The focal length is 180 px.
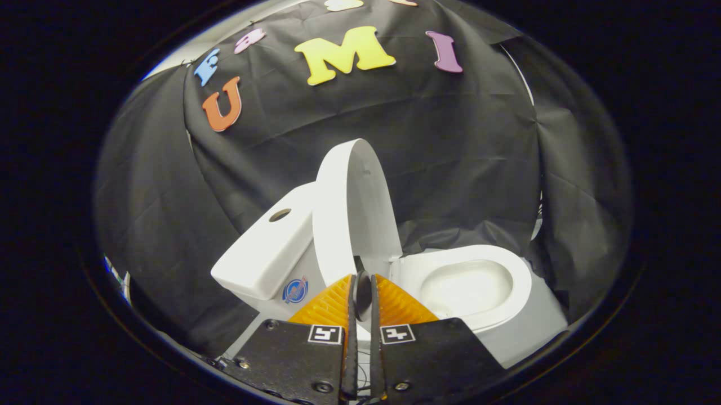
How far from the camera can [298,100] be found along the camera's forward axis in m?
0.68

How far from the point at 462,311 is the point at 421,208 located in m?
0.73

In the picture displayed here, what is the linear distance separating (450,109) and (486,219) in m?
0.77

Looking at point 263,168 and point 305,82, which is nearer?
point 305,82

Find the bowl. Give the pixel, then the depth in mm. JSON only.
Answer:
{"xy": [464, 287], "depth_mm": 437}

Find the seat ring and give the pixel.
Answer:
[507, 264]

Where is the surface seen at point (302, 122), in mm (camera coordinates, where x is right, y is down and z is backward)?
(-302, -458, -748)

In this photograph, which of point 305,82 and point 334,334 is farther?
point 305,82

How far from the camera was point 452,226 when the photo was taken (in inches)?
41.69

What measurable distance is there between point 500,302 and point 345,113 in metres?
1.00

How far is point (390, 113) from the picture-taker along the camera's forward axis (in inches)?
28.70

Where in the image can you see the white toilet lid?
(360, 202)

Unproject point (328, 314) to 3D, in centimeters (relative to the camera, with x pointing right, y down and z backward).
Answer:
(-2.2, 7.3, -8.6)

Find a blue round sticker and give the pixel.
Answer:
(295, 290)

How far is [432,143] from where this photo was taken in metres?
0.81

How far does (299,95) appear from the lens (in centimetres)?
66.3

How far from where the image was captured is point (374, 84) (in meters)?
0.64

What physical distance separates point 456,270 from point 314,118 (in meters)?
0.91

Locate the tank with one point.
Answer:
(265, 253)

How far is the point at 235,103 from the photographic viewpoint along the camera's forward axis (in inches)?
24.40

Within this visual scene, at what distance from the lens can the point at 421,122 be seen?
0.75 meters

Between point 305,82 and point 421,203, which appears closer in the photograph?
point 305,82
